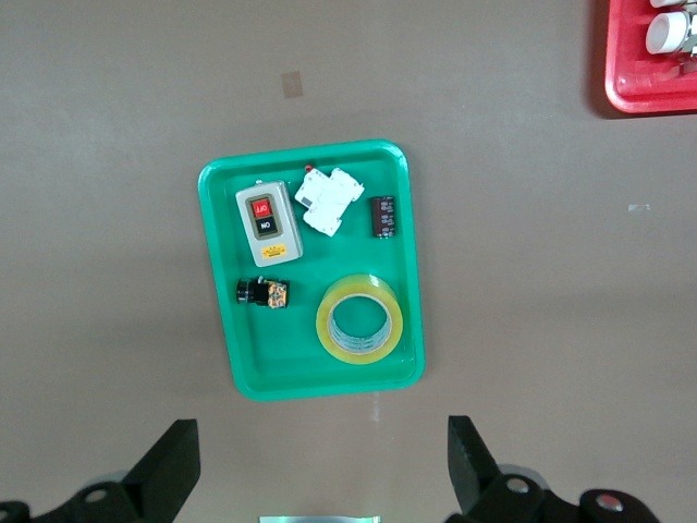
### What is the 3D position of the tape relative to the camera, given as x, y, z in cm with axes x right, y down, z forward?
[1.0, 2.7, 53.0]

